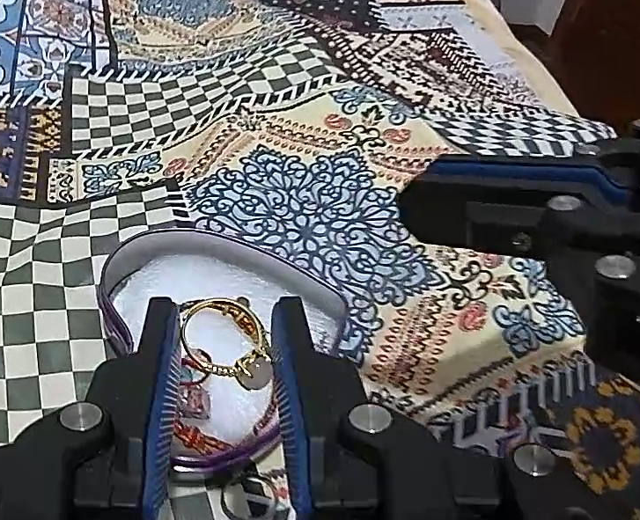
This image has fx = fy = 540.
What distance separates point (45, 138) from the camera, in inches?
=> 12.9 in
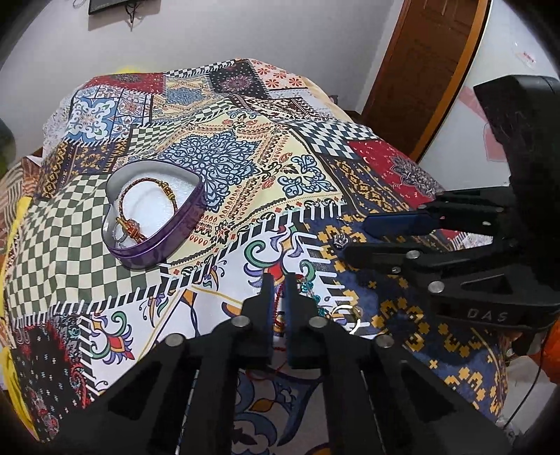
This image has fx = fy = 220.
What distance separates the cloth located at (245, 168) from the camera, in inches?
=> 8.5 in
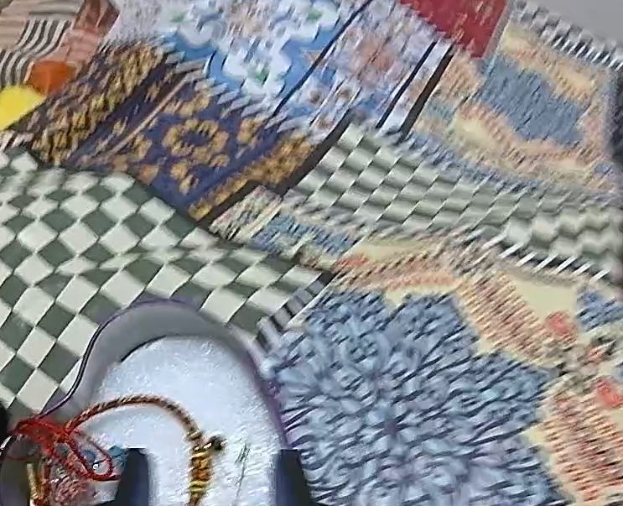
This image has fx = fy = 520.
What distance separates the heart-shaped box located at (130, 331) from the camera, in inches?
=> 6.9 in
